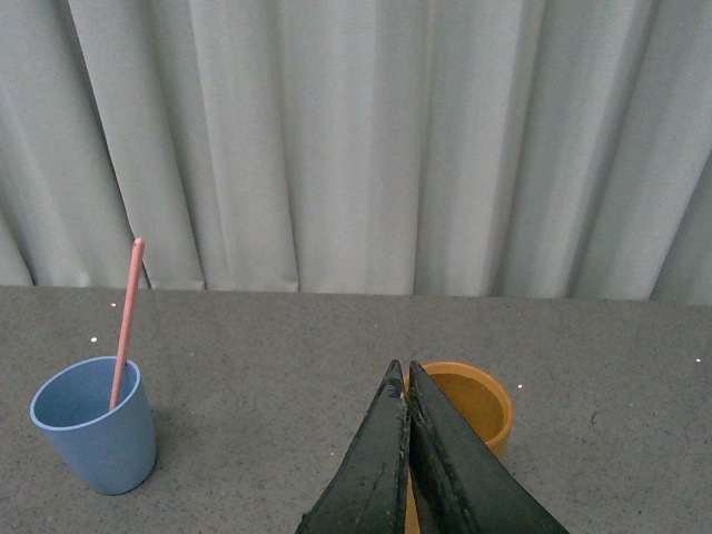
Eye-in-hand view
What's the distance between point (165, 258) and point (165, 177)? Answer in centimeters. 12.4
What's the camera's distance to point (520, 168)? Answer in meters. 0.602
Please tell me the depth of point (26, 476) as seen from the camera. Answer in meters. 0.400
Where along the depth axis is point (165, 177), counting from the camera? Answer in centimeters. 56.7
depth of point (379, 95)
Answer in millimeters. 504
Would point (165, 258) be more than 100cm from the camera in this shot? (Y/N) N.
